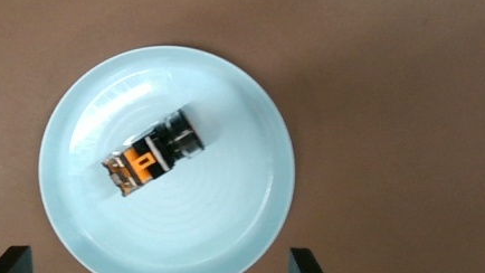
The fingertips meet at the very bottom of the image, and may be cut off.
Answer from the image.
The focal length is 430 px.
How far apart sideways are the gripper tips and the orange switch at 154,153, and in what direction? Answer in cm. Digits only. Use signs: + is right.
-1.2
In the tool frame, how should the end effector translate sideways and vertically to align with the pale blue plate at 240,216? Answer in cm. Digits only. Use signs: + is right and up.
[+5.0, -3.5]
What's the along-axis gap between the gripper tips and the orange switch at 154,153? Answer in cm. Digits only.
13.2
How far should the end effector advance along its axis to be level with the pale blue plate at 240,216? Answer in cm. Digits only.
16.3
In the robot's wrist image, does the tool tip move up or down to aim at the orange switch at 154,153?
up
